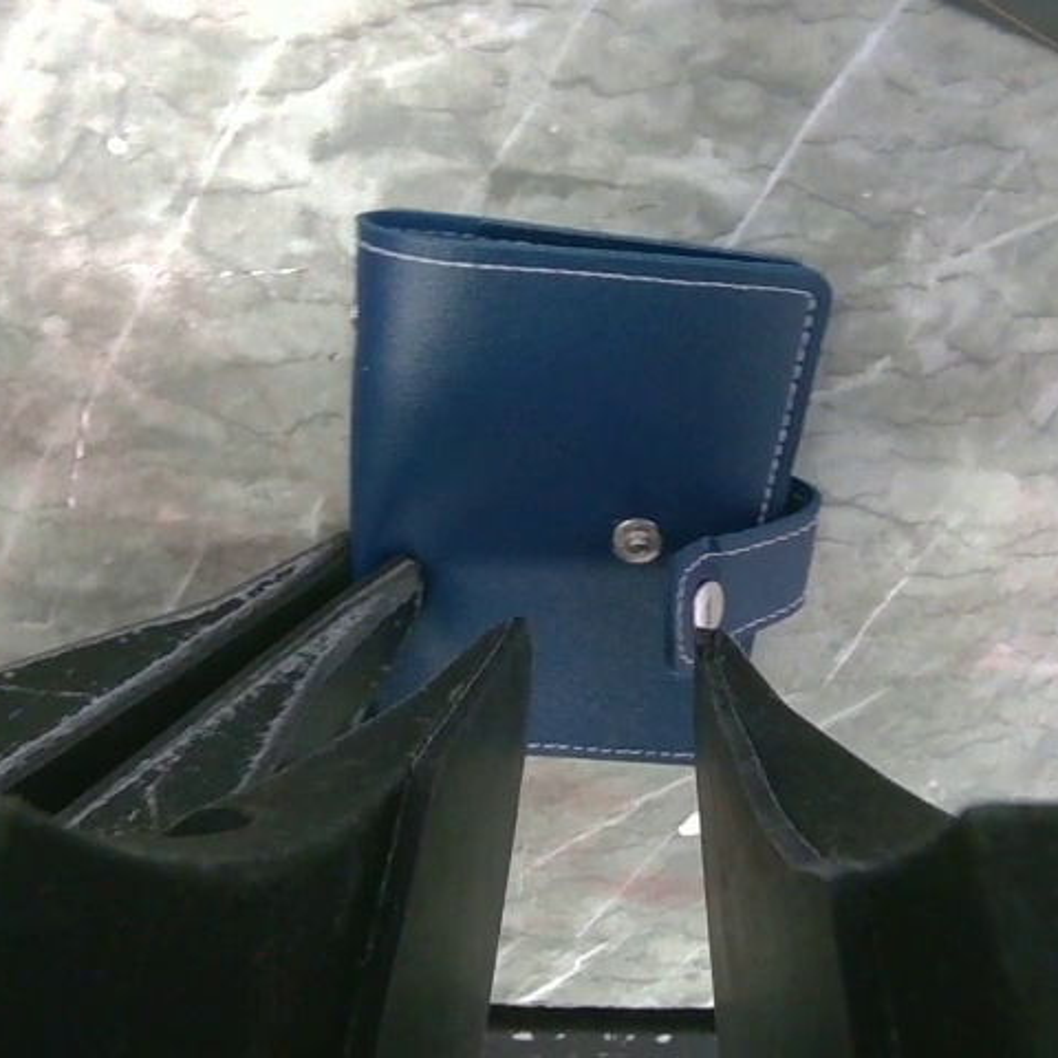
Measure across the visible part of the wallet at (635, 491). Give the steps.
Real span ~ 8.5 cm
Opposite edges: (352, 476), (818, 502)
Span in pixels = sqrt((818 - 352)**2 + (502 - 476)**2) = 467 px
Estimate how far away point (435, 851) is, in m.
0.082
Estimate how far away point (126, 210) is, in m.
0.149
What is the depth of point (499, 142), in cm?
15.2
